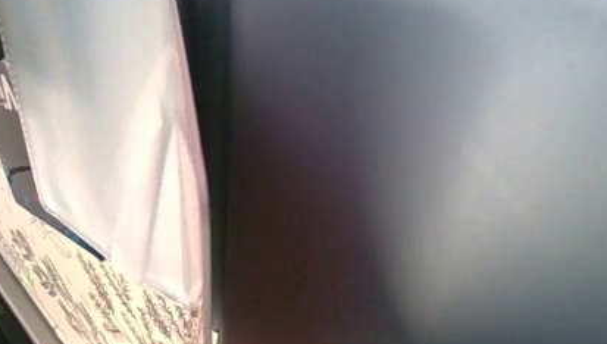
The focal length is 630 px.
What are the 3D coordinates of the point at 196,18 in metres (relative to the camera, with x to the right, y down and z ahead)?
(-0.015, -0.021, 0.087)

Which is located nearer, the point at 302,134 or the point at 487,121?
the point at 487,121

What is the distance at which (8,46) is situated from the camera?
12.9cm

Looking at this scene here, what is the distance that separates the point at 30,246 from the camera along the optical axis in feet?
0.864

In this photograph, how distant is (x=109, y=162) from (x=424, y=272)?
0.073 metres

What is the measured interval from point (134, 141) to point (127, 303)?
3.73 inches

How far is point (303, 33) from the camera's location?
7.3 centimetres

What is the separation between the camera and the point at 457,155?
0.062 meters

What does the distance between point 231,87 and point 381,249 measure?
0.029m

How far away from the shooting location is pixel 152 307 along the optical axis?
175mm

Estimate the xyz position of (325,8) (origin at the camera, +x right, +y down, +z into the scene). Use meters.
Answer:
(0.002, -0.017, 0.069)

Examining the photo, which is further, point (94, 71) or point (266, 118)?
point (94, 71)

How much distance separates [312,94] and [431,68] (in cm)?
1.8

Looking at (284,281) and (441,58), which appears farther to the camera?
(284,281)

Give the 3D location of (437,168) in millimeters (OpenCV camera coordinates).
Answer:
(13, 0, 65)

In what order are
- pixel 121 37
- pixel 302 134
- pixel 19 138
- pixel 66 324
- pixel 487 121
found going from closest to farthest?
pixel 487 121, pixel 302 134, pixel 121 37, pixel 19 138, pixel 66 324

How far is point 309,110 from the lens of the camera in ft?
0.251

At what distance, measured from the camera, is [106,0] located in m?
0.102

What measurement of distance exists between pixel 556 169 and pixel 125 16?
0.232ft

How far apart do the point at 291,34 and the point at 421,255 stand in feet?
0.095

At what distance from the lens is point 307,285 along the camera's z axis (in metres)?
0.089

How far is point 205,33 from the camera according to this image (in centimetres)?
8.7

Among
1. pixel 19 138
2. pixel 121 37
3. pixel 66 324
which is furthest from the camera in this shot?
pixel 66 324
